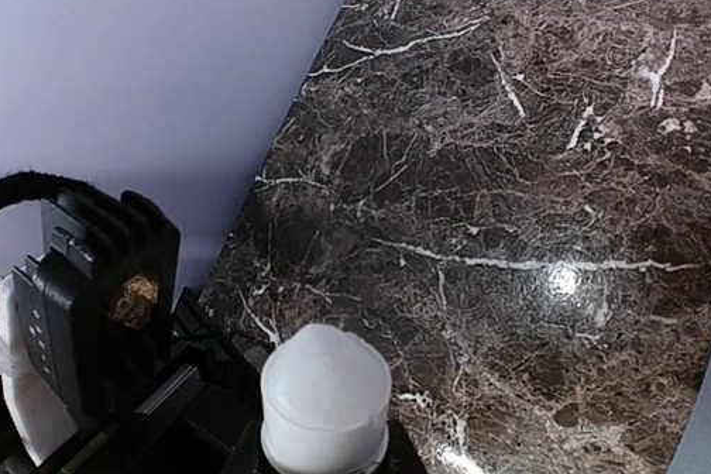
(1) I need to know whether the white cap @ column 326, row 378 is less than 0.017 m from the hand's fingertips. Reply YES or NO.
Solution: NO
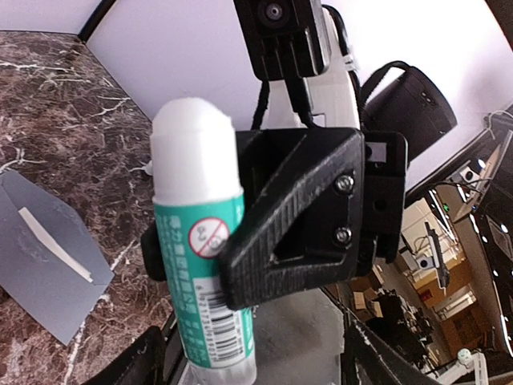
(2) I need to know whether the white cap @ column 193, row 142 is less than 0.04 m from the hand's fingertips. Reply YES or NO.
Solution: NO
